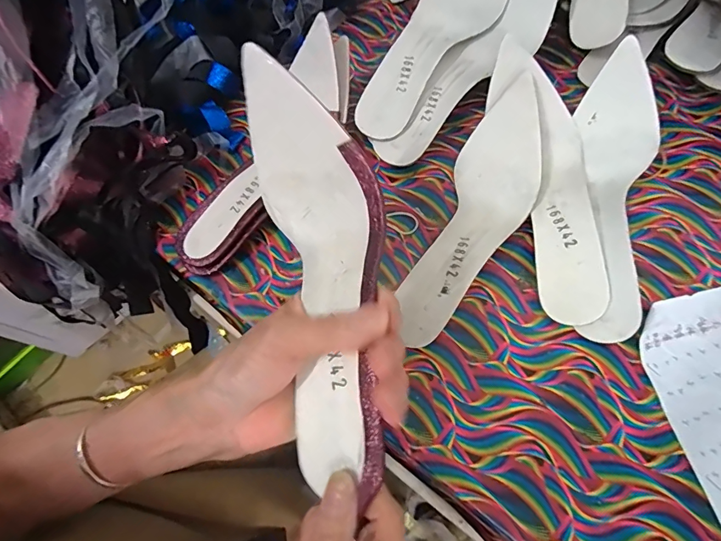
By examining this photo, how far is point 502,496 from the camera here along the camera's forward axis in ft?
1.019

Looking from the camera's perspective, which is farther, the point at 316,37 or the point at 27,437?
the point at 316,37

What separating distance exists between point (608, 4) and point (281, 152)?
0.399 metres

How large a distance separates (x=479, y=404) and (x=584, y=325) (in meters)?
0.110

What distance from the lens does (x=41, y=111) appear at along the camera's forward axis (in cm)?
36.6

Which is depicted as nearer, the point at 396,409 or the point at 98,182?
the point at 396,409

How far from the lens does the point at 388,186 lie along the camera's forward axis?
0.423 meters

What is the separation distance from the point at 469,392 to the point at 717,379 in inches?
7.67

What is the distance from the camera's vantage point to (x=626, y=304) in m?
0.343

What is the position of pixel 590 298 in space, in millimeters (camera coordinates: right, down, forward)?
(191, 24, 351)

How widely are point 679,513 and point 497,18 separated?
18.34 inches

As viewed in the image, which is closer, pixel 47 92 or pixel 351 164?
pixel 351 164

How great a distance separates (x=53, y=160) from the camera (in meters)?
0.362

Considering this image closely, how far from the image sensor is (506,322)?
0.363 metres

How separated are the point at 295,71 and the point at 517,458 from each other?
402 mm

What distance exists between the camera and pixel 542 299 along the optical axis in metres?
0.361

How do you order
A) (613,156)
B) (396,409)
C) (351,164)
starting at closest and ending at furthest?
(396,409)
(351,164)
(613,156)

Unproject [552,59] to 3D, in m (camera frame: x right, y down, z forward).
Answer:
(0.219, -0.240, 0.481)

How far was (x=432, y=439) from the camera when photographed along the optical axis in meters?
0.326

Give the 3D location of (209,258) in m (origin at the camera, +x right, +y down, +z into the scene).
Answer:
(-0.136, -0.011, 0.381)

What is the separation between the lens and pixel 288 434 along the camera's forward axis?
0.242 metres

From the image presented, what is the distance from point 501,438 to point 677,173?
1.026 feet

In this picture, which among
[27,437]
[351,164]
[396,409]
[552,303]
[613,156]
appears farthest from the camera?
[613,156]
